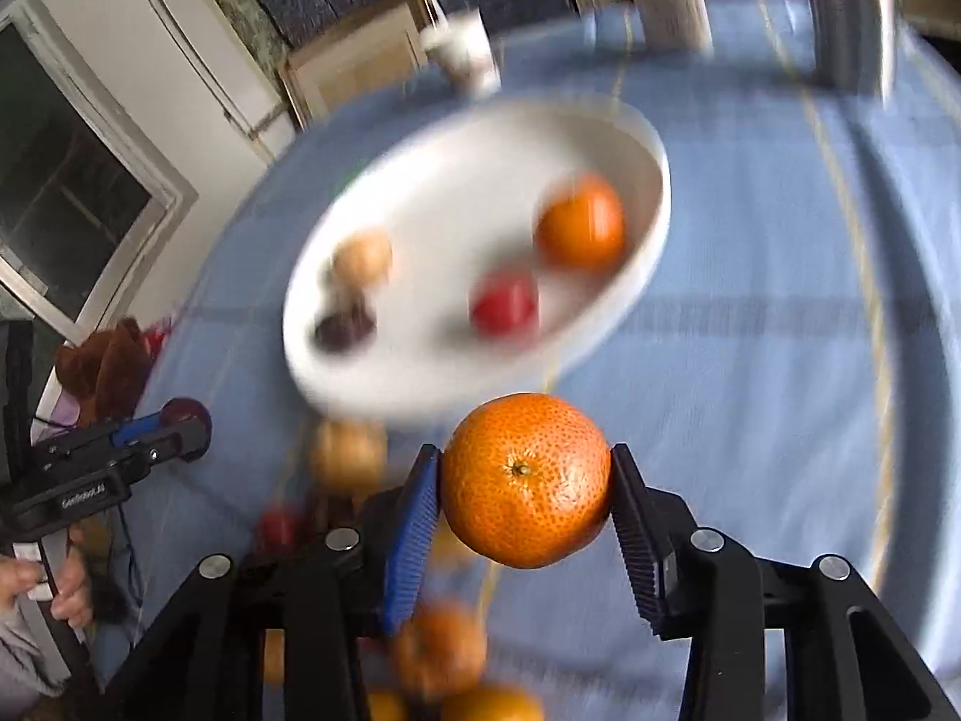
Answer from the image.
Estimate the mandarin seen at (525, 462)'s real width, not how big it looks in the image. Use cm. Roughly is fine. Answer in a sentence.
A grasp on the mandarin seen at (525, 462) requires a jaw opening of about 4cm.
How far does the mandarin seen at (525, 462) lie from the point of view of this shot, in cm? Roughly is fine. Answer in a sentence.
The range from the camera to the mandarin seen at (525, 462) is 10cm.
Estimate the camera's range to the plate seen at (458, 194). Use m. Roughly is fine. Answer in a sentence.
From the viewpoint of this photo, the plate seen at (458, 194) is 0.31m away.
